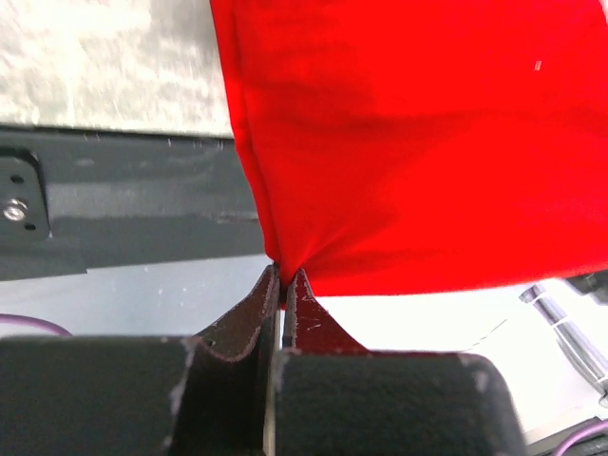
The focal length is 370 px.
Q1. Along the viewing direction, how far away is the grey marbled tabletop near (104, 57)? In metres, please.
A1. Roughly 0.195 m.

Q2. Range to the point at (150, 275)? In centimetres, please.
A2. Roughly 32.4 cm.

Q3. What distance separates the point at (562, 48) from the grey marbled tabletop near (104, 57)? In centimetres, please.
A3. Roughly 27.3 cm.

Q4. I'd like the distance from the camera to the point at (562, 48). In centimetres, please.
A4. Roughly 23.3 cm.

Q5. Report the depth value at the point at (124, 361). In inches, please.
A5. Roughly 1.3 in.

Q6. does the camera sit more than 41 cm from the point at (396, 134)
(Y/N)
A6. N.

